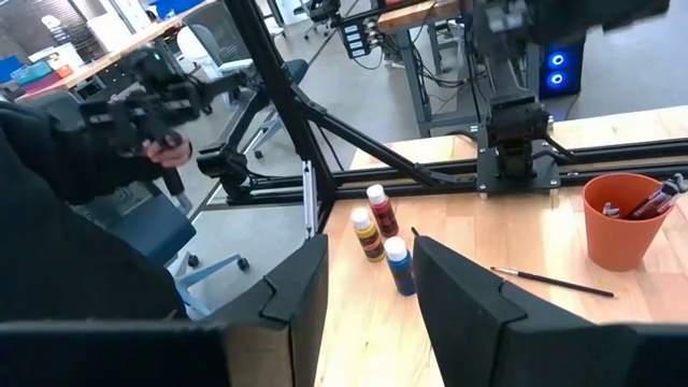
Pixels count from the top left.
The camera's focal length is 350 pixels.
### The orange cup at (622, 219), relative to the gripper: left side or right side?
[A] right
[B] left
A

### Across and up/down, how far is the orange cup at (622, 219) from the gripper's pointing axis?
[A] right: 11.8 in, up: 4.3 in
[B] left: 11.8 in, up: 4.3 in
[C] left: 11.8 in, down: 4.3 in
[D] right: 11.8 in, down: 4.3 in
D

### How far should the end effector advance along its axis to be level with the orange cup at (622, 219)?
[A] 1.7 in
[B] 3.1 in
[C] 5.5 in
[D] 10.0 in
D

